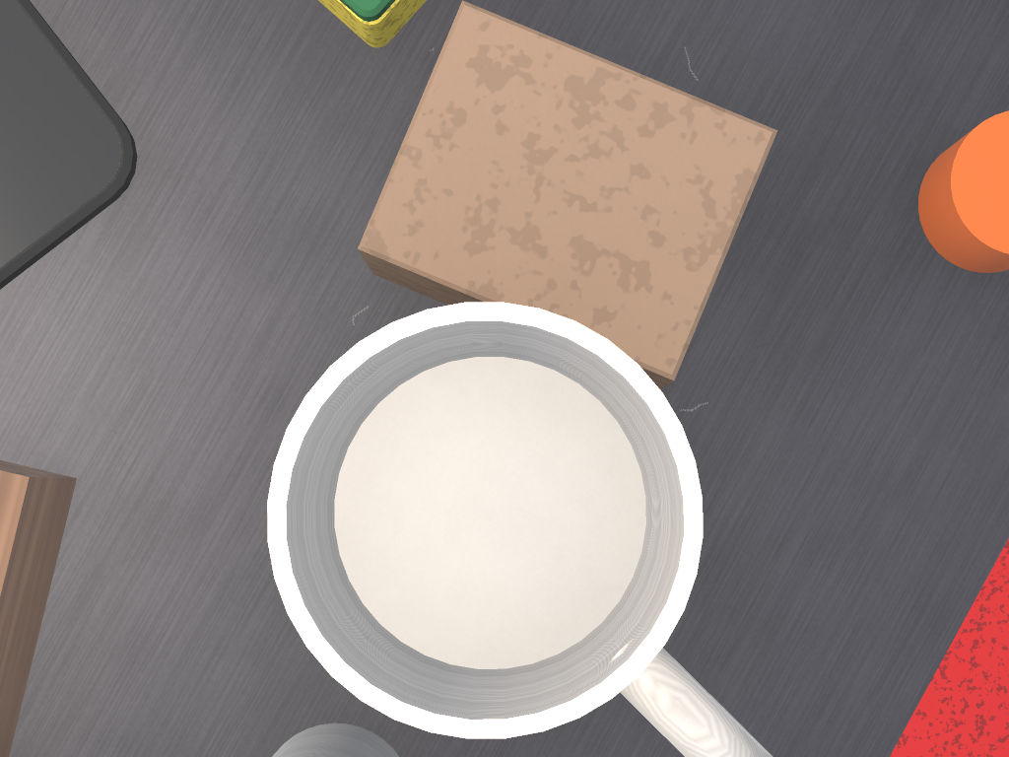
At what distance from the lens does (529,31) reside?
0.390 metres

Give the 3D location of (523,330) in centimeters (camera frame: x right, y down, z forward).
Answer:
(0.3, -0.8, 35.1)

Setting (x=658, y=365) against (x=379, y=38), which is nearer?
(x=658, y=365)

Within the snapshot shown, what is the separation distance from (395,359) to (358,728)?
9.4cm

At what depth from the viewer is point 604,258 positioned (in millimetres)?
388

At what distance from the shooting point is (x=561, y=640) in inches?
16.86

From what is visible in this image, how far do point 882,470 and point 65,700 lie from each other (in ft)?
0.555

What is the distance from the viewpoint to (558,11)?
0.439 metres

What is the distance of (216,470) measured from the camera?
1.424 ft

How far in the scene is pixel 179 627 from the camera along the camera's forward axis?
0.433 m

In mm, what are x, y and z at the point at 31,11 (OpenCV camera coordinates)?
(-94, -73, 431)

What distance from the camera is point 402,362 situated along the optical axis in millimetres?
382

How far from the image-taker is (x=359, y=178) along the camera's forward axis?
1.434 feet

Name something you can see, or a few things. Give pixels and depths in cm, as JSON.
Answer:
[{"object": "mug", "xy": [495, 529], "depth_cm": 42.9}]

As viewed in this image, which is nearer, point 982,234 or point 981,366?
point 982,234

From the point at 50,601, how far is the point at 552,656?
101 mm

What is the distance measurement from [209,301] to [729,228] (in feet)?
0.364
